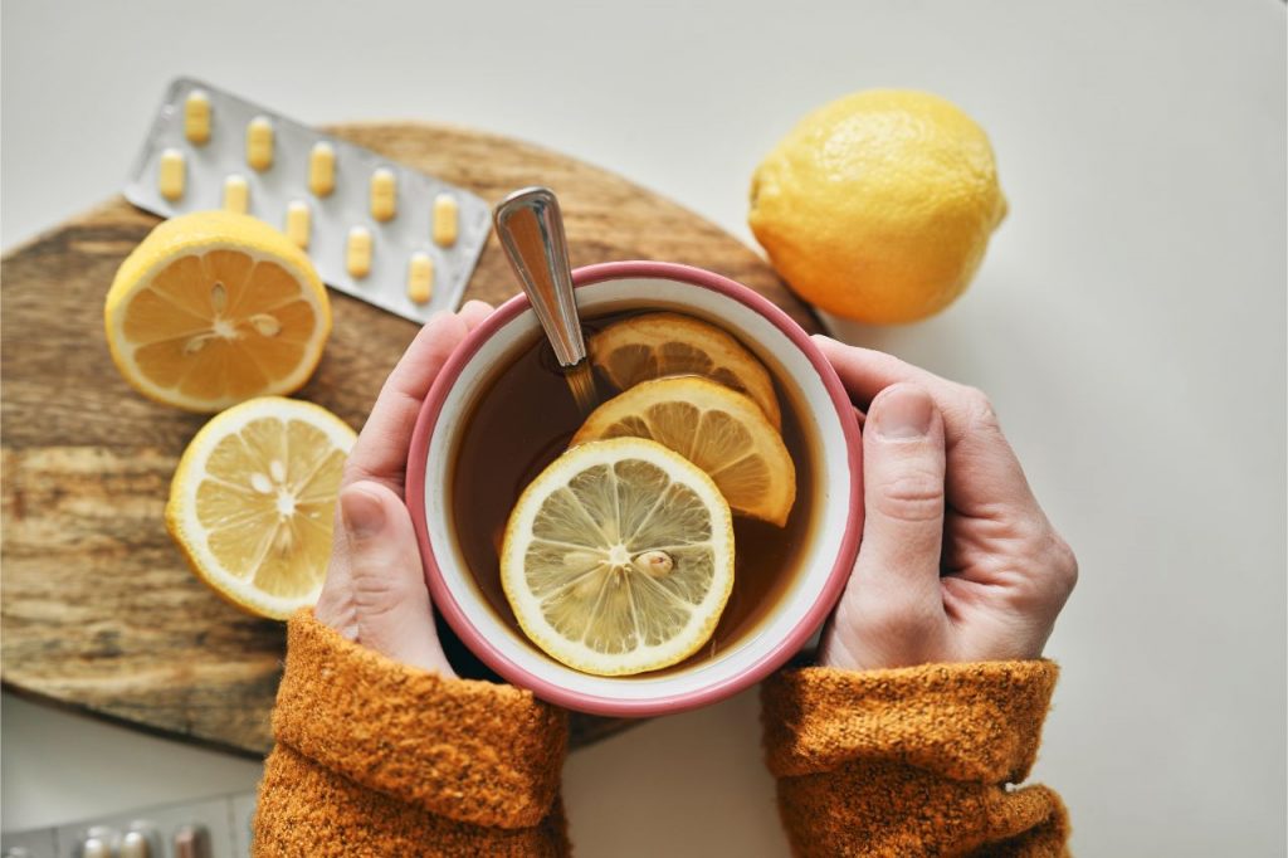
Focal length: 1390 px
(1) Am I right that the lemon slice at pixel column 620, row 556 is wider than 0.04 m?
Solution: Yes.
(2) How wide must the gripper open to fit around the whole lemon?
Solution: 0.068 m.
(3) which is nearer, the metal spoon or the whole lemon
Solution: The metal spoon.
